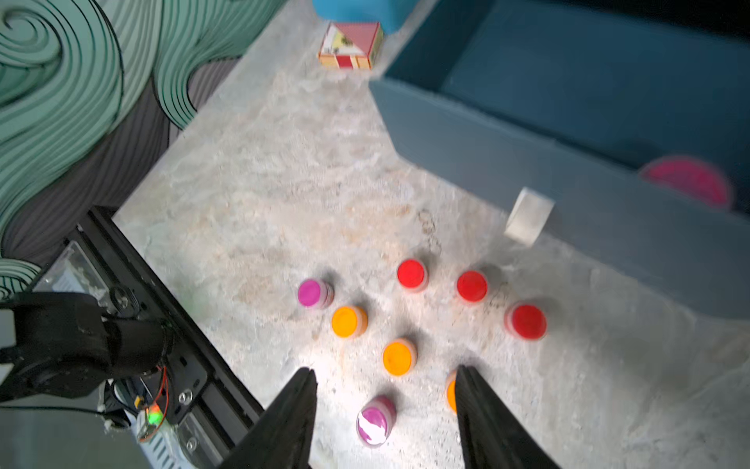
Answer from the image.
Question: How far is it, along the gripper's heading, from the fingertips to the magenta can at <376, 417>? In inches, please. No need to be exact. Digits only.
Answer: 3

